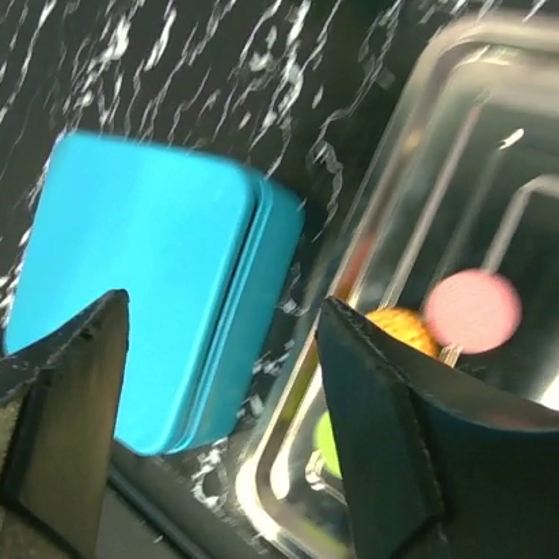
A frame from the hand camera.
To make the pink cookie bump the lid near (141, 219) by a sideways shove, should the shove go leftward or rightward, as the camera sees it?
Leftward.
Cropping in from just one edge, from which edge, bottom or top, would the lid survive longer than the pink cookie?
Bottom.
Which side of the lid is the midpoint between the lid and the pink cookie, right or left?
Right.
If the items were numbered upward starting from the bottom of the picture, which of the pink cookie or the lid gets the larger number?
The lid.
